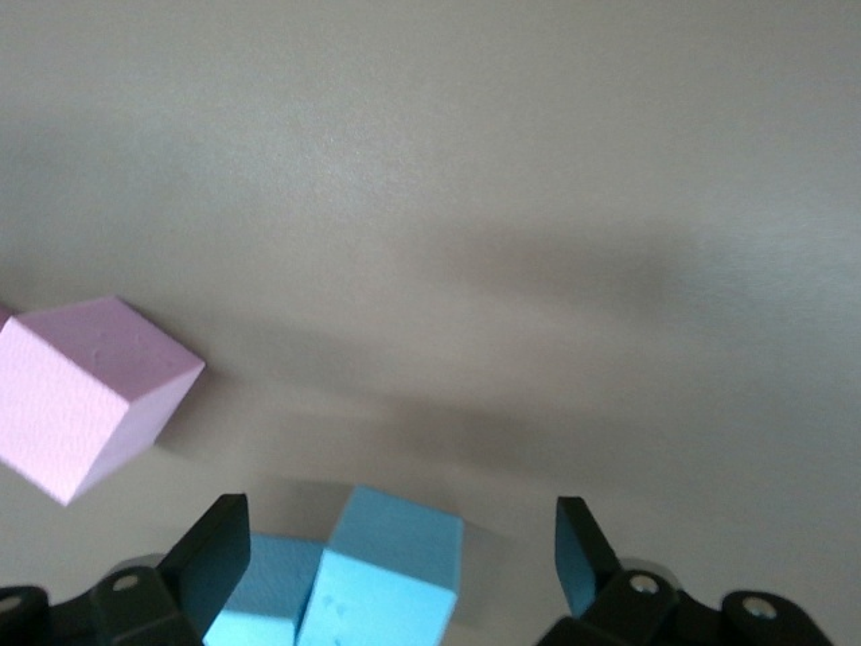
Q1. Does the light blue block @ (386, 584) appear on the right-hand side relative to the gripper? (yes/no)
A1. No.

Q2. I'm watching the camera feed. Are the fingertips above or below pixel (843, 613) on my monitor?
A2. Above.

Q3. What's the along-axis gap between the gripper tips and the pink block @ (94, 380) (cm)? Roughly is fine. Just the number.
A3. 5

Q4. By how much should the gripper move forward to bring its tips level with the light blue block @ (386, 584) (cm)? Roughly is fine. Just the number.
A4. 5

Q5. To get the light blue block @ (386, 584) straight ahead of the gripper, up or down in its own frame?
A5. down

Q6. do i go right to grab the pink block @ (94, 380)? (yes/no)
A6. No.

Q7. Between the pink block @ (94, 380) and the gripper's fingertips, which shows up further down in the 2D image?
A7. The gripper's fingertips.

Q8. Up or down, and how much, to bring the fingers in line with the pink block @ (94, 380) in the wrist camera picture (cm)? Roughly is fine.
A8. up by 4

